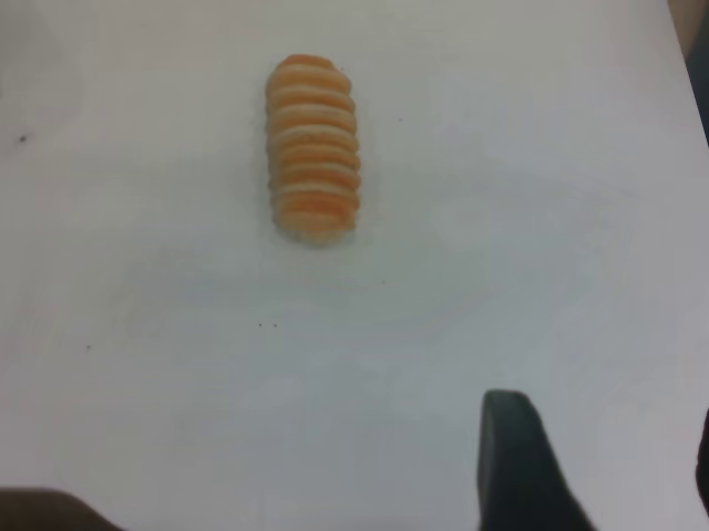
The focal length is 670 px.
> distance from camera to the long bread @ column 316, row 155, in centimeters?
The depth is 45.6 centimeters.
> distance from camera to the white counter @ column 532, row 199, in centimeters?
The depth is 50.0 centimeters.
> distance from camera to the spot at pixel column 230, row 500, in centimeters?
The depth is 39.6 centimeters.
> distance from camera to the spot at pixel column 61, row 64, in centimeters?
The depth is 52.6 centimeters.
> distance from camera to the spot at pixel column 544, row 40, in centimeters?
The depth is 56.9 centimeters.
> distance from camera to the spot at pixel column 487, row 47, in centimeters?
The depth is 56.2 centimeters.
